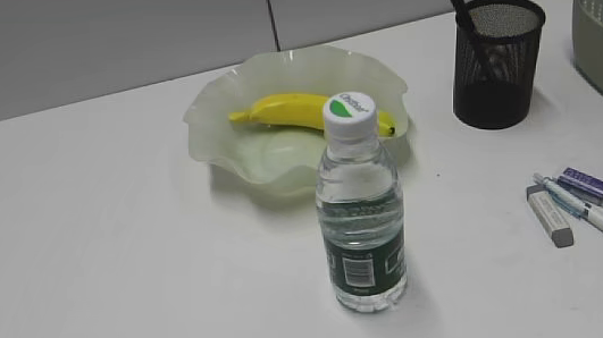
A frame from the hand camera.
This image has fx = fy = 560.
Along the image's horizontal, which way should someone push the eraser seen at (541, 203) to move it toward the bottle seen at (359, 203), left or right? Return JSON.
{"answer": "left"}
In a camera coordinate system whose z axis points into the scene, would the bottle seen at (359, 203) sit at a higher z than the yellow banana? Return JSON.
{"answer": "no"}
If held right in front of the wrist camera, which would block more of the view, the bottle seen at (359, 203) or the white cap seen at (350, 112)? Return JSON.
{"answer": "the bottle"}
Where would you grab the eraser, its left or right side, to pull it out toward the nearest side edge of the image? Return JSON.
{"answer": "right"}
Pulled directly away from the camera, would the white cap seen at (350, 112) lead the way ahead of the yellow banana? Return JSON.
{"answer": "no"}
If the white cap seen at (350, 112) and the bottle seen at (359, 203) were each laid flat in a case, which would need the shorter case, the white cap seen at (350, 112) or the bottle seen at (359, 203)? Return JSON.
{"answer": "the white cap"}
